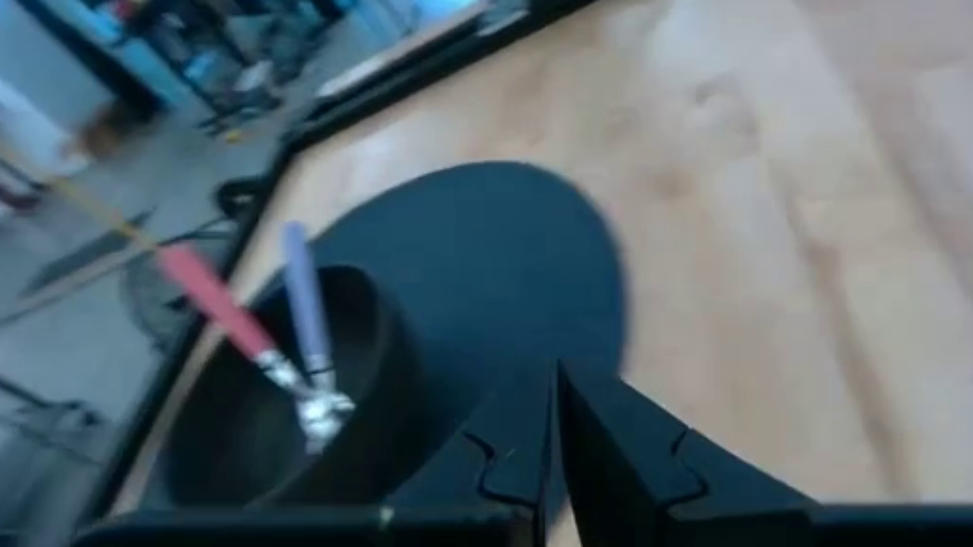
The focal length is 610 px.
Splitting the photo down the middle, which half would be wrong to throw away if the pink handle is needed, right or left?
left
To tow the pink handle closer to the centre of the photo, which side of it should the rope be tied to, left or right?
right
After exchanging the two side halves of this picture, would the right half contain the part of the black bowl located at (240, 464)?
yes
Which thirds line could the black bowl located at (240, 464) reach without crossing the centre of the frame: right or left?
left
